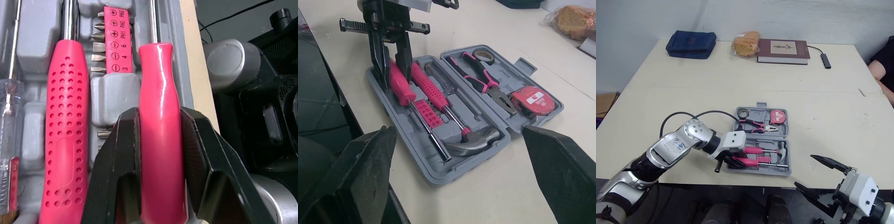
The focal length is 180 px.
Depth-wise, which is further back, the hammer @ [472, 138] or the point at [414, 202]?

The hammer @ [472, 138]

Does the point at [541, 27] appear closer to the camera than the point at [388, 59] in this picture? Answer yes or no.

No

what is distance of the point at [382, 111] to the camera

24.1 centimeters

Estimate how far from the lens the point at [459, 91] is.

27.7 centimeters

